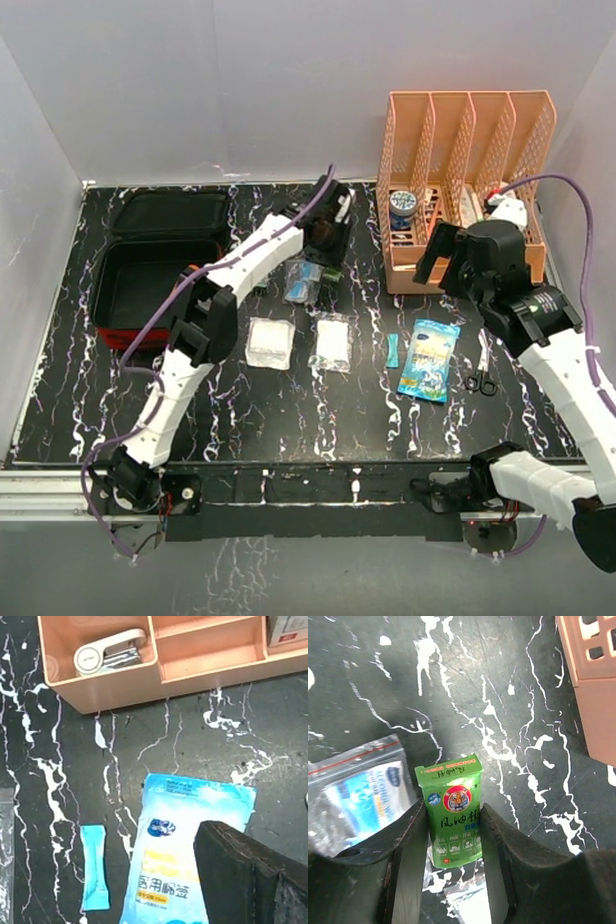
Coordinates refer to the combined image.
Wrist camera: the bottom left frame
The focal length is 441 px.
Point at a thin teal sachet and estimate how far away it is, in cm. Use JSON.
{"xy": [92, 866], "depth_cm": 38.9}
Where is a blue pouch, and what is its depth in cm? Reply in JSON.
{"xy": [185, 886], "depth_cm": 35.8}
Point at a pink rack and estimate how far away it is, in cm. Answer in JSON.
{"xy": [201, 674], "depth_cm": 34.6}
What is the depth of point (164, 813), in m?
0.375
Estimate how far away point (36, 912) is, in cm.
40.2
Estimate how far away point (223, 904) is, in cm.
12.1
